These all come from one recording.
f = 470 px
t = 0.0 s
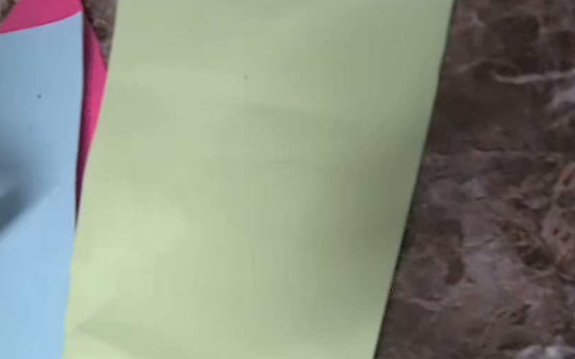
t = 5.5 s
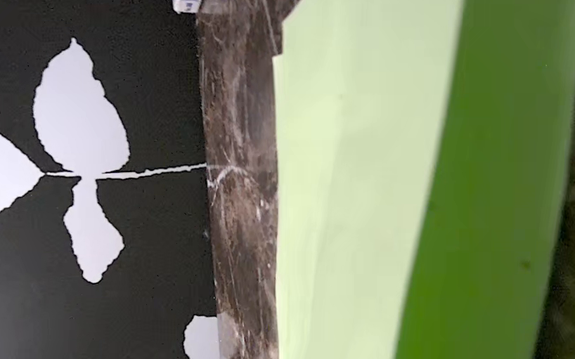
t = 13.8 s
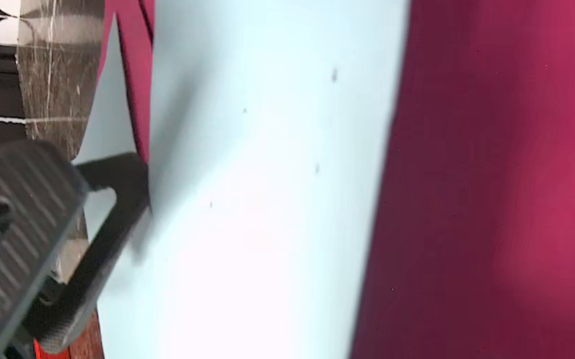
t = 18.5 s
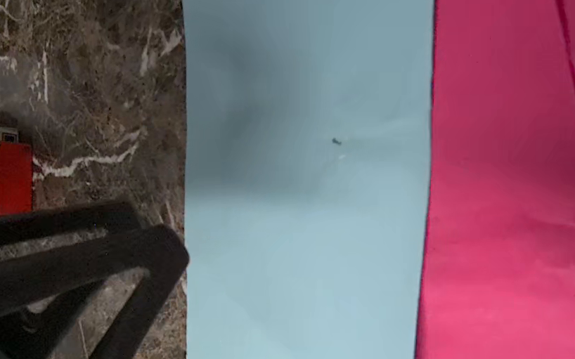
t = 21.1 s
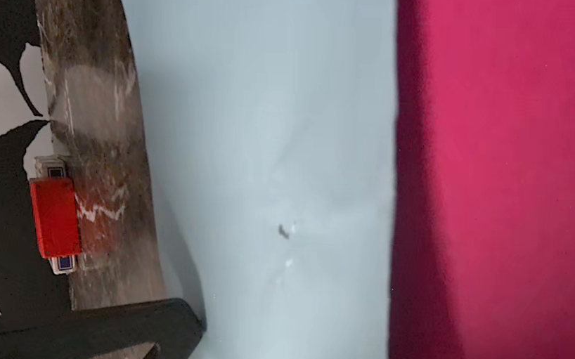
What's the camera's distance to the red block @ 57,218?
~384 millimeters
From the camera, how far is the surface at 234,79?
~116 millimeters
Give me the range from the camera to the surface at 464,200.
~64 millimeters
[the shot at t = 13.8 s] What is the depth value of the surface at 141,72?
~186 millimeters
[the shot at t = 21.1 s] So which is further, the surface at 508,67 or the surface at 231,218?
the surface at 231,218
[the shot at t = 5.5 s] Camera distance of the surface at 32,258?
~427 millimeters
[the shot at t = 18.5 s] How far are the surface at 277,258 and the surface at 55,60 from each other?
~273 millimeters
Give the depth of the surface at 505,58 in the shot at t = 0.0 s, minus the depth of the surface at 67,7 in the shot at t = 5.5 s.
-279 millimeters
